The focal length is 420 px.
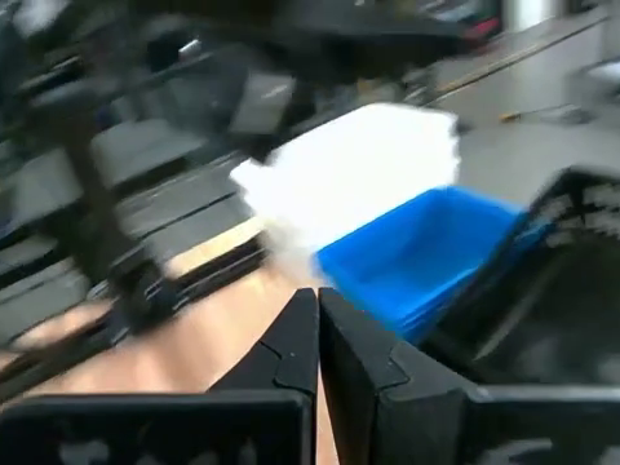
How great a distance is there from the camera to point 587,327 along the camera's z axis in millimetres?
332

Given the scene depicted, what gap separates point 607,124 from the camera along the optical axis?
2793 millimetres

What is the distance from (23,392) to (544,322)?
2.400 ft

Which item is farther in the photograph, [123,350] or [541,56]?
[541,56]

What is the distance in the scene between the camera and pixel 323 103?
0.227 metres

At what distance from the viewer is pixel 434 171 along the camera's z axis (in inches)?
16.81

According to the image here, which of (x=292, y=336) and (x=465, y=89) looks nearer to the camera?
(x=292, y=336)

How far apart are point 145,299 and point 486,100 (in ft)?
12.059

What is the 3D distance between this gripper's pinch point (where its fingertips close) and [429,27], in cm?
19.1

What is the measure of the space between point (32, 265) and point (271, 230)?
811mm

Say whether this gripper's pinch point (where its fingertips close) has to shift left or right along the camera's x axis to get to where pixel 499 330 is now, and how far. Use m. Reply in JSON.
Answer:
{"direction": "right", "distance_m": 0.146}

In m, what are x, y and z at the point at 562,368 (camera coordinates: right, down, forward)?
(0.180, 0.097, 0.311)

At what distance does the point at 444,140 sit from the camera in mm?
443

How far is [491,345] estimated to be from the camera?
336mm

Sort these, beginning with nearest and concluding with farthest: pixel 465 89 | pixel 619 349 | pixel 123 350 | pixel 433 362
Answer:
pixel 433 362 < pixel 619 349 < pixel 123 350 < pixel 465 89

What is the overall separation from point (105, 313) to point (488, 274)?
68.6 cm

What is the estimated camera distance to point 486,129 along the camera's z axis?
3167mm

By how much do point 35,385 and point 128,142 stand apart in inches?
31.45

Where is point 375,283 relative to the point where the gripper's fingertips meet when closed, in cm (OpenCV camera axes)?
(5.9, 3.1, 30.3)

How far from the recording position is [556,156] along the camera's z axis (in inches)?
102.44

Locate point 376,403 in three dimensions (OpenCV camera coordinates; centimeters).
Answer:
(1.0, 2.5, 6.2)

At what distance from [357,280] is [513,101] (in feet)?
11.909

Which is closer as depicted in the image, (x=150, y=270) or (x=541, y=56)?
(x=150, y=270)

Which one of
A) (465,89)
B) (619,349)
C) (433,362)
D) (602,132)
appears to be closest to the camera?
(433,362)

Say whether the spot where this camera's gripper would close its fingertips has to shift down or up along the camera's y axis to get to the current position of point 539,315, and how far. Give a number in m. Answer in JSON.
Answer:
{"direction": "down", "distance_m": 0.049}

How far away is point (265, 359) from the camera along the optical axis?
2.64 inches

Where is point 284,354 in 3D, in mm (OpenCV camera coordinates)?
(-4, 20, 70)
